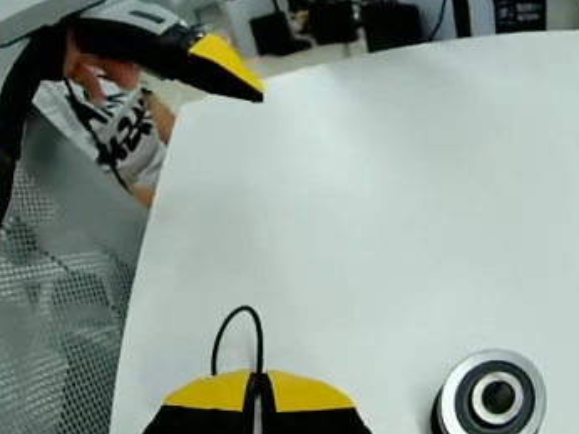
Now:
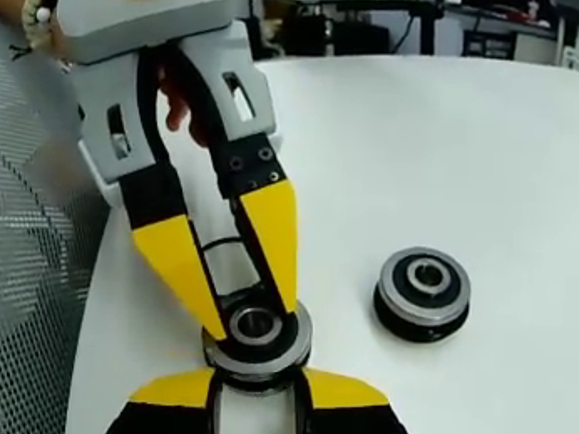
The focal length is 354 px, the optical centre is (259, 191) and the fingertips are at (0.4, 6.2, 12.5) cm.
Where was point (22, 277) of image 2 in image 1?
[42, 388]
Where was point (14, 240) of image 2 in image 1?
[27, 349]
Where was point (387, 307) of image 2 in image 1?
out of view
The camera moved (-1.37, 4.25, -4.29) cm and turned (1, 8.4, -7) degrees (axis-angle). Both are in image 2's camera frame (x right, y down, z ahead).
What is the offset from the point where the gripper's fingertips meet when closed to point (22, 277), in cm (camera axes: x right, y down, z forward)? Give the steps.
Match in image 1: (42, 388)
Lens distortion: too large to triangulate
Depth ≈ 15.6 cm
Right of the camera ≈ -12.8 cm
Down from the camera ≈ 4.6 cm
From the fingertips = (right, down, depth) - fingertips = (-12.8, 4.6, 15.6) - (0.4, 6.2, 12.5) = (-13.2, -1.6, 3.1) cm
Between the fingers? no
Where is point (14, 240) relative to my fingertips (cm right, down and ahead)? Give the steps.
Match in image 1: (27, 349)
Lens distortion: too large to triangulate
Depth ≈ 16.0 cm
Right of the camera ≈ -13.6 cm
Down from the camera ≈ 2.7 cm
From the fingertips = (right, down, depth) - fingertips = (-13.6, 2.7, 16.0) - (0.4, 6.2, 12.5) = (-14.0, -3.5, 3.5) cm
Between the fingers? no
